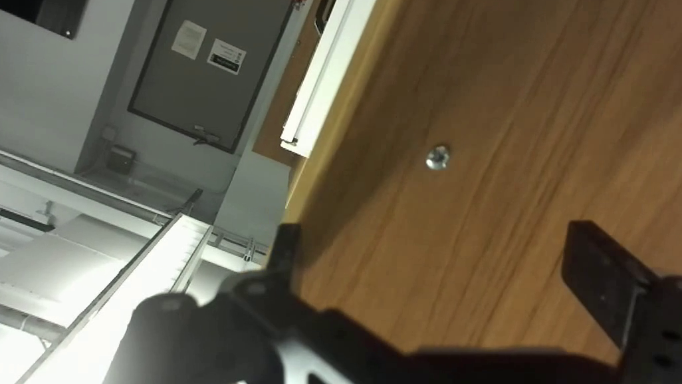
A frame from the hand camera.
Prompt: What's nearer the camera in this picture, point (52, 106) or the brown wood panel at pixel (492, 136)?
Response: The brown wood panel at pixel (492, 136)

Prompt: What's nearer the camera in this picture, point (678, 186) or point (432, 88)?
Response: Point (432, 88)

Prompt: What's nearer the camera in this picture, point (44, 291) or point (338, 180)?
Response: Point (338, 180)

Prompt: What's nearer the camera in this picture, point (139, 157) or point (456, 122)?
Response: Point (456, 122)

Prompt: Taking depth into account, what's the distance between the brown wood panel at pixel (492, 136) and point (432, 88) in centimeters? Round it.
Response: ~3 cm

